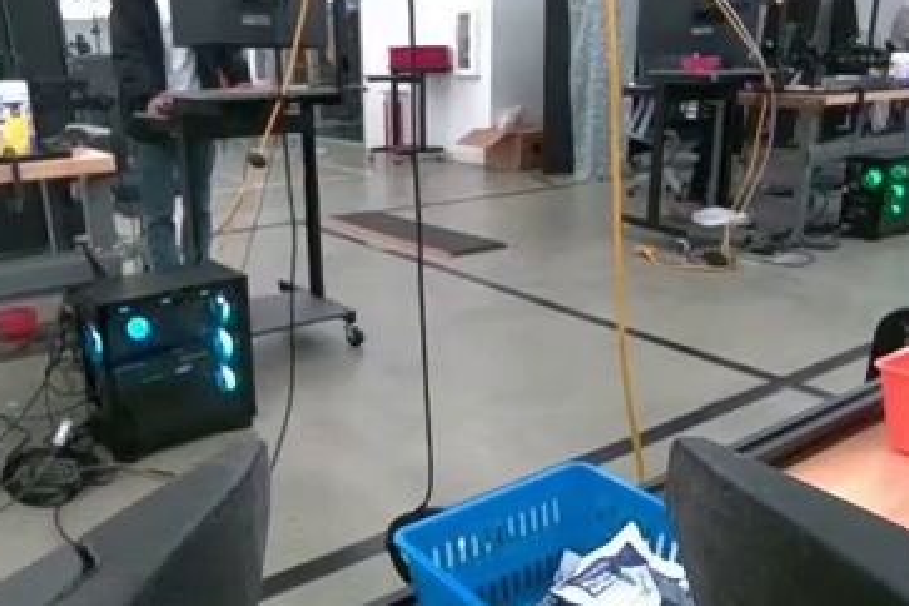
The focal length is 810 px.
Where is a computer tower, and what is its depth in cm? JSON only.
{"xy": [164, 319], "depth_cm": 218.2}
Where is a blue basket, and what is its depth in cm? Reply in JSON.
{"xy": [487, 549], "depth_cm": 35.2}
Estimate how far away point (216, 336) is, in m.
2.249
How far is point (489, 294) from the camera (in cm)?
326.9
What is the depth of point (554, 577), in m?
0.371
